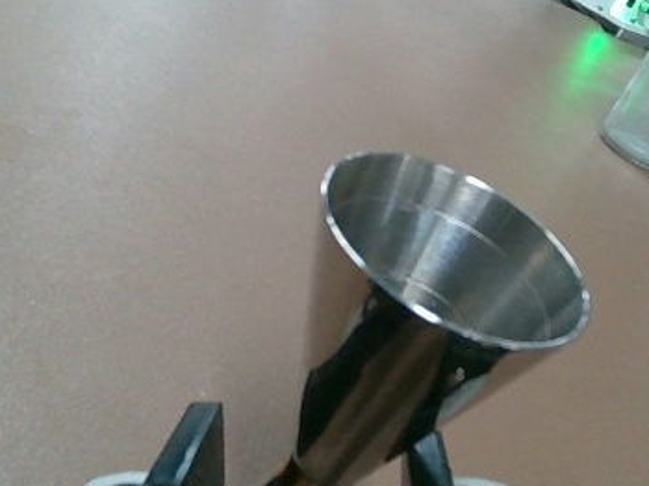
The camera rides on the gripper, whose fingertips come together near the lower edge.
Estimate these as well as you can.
Q: What distance is the jigger located at (444,288) from the robot's fingertips?
(1) 0.063m
(2) 0.029m
A: 1
